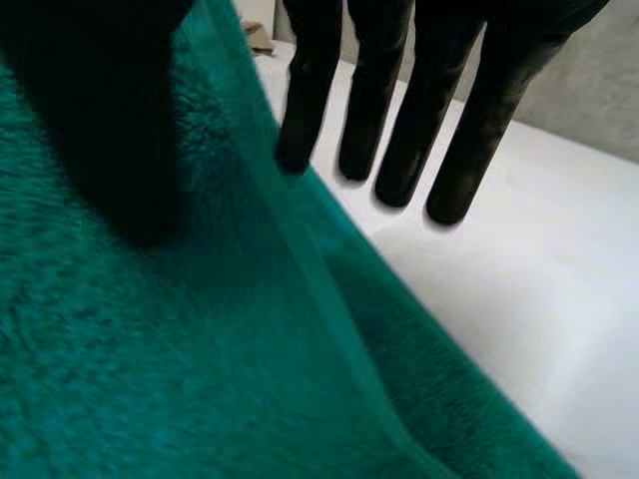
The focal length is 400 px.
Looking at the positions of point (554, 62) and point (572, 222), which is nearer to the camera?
point (572, 222)

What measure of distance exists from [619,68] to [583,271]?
1.260 ft

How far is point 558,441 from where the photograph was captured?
0.151m

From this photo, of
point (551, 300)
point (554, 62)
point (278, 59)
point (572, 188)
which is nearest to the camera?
point (551, 300)

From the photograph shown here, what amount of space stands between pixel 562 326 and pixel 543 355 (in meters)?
0.029

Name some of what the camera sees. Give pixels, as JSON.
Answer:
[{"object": "towel", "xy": [180, 348]}]

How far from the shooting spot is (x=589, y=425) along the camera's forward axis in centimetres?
15.9

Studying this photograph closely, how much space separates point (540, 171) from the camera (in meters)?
0.403

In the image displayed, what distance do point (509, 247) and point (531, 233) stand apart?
0.036 m

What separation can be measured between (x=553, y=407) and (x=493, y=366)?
2.7cm

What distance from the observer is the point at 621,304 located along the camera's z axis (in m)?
0.229

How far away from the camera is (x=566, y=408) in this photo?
0.538 ft

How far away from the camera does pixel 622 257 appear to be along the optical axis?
0.275 meters

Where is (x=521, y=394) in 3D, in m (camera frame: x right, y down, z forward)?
(0.088, 0.068, 0.166)

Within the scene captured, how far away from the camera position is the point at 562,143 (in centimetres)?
52.0

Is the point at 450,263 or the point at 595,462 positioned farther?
the point at 450,263

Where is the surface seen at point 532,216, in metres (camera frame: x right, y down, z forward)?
(0.171, -0.016, 0.308)

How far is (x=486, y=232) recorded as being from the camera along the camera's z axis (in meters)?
0.276
